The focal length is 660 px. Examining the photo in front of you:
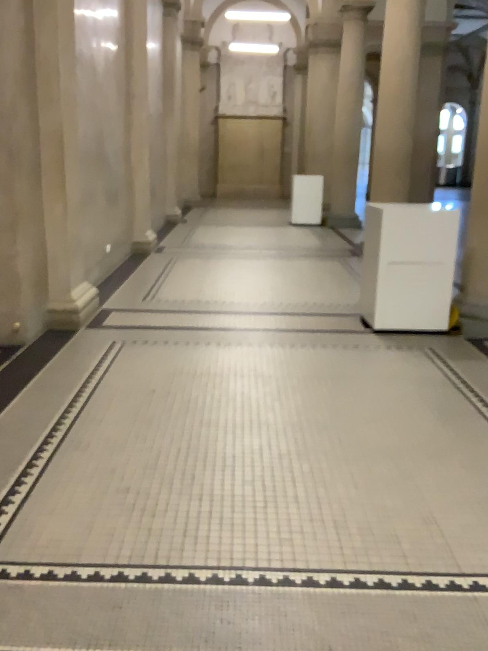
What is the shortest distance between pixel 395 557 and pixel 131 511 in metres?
1.02

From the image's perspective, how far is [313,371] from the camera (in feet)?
14.1

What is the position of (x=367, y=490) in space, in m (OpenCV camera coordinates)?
(0.53, 0.70, 2.79)

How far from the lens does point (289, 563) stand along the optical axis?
7.47 ft

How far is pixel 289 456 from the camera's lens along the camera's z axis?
3091 millimetres

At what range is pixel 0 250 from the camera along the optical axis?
4.61 meters

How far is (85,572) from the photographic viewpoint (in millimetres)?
2209

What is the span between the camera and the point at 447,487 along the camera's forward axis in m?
2.84

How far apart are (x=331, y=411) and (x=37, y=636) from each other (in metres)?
2.09

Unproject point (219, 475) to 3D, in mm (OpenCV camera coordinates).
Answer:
(-109, 661, 2899)

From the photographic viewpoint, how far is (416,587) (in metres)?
2.17

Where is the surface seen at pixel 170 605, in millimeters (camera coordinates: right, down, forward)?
(-230, 879, 2057)

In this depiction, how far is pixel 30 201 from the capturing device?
467 centimetres

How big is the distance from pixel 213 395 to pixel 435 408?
127 cm

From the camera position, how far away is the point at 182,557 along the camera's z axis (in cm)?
231
